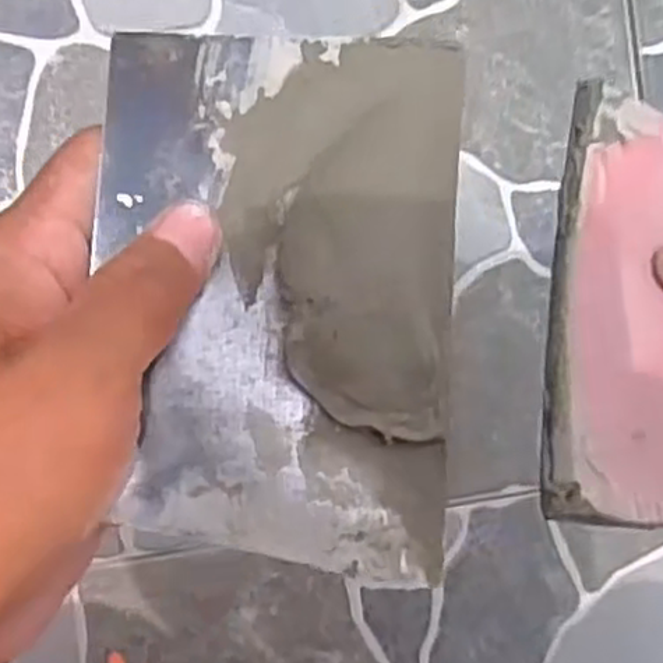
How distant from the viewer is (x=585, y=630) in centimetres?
48.5

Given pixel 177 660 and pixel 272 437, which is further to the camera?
pixel 177 660

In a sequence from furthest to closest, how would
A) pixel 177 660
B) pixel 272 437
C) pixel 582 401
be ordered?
1. pixel 177 660
2. pixel 272 437
3. pixel 582 401

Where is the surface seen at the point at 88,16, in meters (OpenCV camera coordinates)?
(-0.113, -0.146, 0.442)

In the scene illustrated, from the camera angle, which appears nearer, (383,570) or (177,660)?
(383,570)

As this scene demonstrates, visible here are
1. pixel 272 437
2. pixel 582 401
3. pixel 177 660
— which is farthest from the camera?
pixel 177 660

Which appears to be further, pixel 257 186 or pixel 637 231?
pixel 257 186

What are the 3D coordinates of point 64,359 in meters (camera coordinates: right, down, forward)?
(-0.055, 0.006, 0.194)

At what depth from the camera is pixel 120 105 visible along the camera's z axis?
0.240 m

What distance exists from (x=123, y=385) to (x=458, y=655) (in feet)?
1.080

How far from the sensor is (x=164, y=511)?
226 mm

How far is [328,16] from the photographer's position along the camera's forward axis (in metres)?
0.464

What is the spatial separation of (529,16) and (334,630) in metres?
0.315

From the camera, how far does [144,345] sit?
0.695 ft

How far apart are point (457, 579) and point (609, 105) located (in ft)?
0.995

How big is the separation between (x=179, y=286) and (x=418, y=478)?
7.5 centimetres

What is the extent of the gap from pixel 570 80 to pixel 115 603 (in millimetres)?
335

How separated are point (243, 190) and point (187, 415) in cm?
6.0

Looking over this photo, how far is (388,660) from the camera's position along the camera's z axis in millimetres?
470

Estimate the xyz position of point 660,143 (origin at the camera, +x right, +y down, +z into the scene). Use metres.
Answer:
(0.076, -0.043, 0.230)

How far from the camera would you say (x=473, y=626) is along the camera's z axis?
1.566ft

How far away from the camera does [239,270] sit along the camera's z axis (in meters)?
0.244

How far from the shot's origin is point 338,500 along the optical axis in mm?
234
